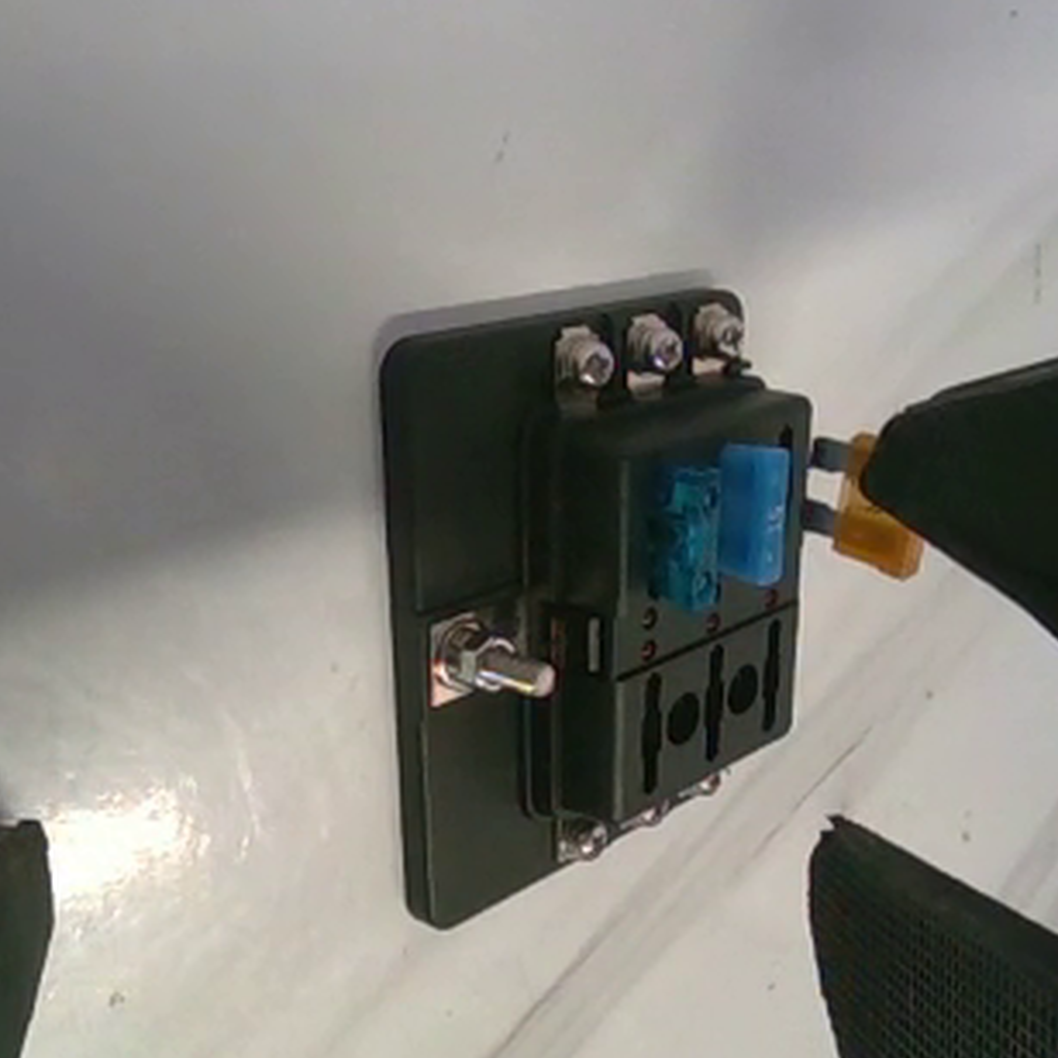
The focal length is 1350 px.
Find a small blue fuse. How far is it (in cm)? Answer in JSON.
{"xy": [753, 473], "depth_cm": 18.4}
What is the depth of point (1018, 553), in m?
0.168
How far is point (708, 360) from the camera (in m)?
0.203
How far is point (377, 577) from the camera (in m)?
0.177
